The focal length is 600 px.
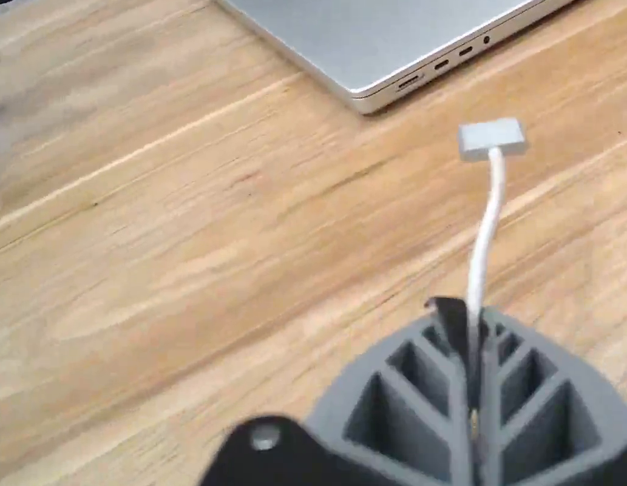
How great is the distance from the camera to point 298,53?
12.25 inches

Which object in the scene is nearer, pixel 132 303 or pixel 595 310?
pixel 595 310

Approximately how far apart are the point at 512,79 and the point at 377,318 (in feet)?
0.45

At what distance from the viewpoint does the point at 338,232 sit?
22.8 centimetres

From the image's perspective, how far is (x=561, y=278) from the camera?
0.573 ft

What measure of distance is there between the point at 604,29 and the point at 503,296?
0.17m

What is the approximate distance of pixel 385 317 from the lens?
19.2 centimetres

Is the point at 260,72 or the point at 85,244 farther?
the point at 260,72

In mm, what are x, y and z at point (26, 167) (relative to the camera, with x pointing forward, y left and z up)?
(365, 169, 42)

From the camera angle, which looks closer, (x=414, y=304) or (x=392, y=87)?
(x=414, y=304)

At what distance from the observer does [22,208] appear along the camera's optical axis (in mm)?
330

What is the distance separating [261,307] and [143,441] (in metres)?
0.06

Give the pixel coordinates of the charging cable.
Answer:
(485, 233)

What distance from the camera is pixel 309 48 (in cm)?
31.1

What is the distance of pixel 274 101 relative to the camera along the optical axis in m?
0.32

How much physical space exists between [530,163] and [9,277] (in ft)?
0.77

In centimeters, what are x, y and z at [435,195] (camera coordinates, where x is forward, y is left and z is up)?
(22.2, -4.4, 1.7)

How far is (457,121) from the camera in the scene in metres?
0.25
